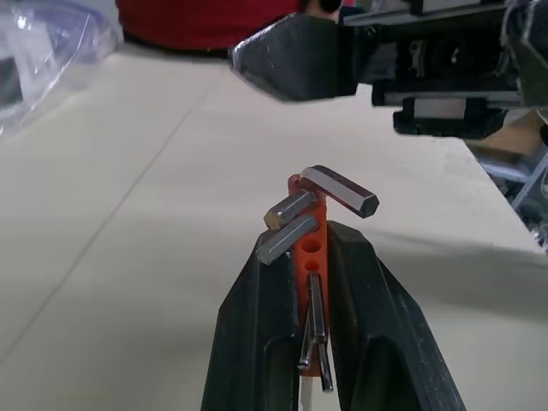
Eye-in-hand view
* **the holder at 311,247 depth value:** 8 cm
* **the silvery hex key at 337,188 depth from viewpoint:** 8 cm
